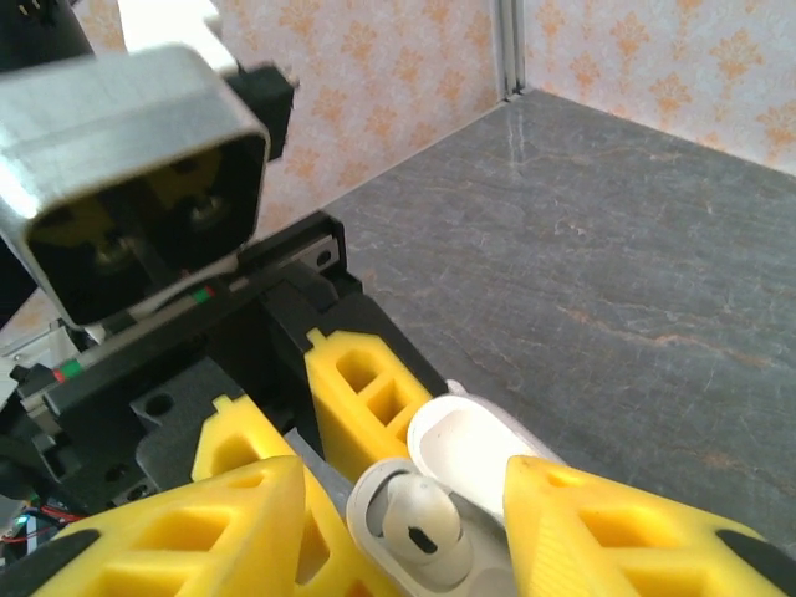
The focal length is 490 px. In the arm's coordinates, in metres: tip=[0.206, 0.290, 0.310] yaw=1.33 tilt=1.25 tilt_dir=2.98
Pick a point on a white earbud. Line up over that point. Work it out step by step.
White earbud: at (421, 525)
Going straight down, the gripper lands at: (416, 499)
Offset right in the picture ≈ 0.000 m
Offset up in the picture ≈ -0.005 m
Picture right, in the arm's axes = (cos(yaw), sin(yaw)) = (cos(1.33), sin(1.33)) = (0.238, 0.971)
Picture up, in the arm's axes = (-sin(yaw), cos(yaw)) = (-0.971, 0.238)
Move = offset right * picture right + offset up * picture up = 0.000 * (0.238, 0.971) + (-0.005) * (-0.971, 0.238) = (0.005, -0.001) m
Goal = tip + move = (0.206, 0.290) + (0.005, -0.001) = (0.211, 0.289) m
Distance to move = sqrt(0.005^2 + (-0.001)^2) = 0.005 m
Lined up before the move (within 0.02 m)? 0.005 < 0.02, so yes
